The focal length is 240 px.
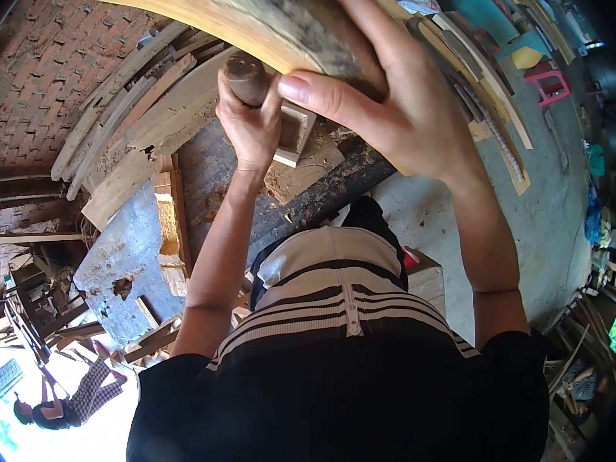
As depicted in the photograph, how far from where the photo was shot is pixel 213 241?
0.933 feet

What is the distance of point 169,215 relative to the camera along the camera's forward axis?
23.06 inches

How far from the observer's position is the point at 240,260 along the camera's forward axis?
0.314 metres

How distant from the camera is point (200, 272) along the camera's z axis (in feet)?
0.938

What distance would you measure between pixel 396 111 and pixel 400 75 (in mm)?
20

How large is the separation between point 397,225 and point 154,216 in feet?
3.932

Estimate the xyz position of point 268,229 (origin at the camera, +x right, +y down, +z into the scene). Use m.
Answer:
(-0.101, -0.003, 0.611)

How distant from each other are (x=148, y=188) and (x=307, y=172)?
0.489 meters

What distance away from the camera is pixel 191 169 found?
580mm

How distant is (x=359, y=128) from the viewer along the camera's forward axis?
107 mm

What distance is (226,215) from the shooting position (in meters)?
0.274

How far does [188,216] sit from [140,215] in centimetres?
18.5

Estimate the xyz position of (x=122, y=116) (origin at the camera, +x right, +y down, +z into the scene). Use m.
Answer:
(-0.821, -0.522, 0.724)

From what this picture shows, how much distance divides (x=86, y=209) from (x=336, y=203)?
1149 mm

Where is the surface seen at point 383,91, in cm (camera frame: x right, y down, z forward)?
(4.3, -7.7, 11.0)

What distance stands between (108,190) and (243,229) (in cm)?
97.7

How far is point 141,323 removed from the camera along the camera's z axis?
673 millimetres

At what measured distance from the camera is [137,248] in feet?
2.025
